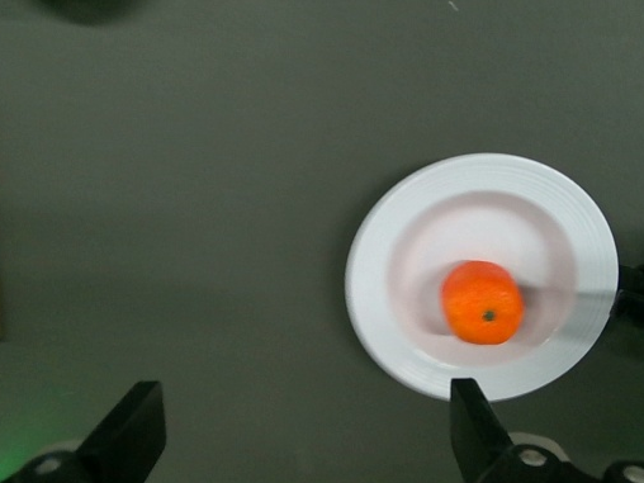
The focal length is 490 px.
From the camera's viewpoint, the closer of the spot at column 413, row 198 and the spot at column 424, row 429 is the spot at column 413, row 198.
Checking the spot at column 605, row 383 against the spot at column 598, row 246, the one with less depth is the spot at column 598, row 246.
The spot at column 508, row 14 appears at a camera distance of 0.364 m.
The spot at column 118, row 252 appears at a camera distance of 0.457 m.
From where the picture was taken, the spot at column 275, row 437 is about 0.497 m away.
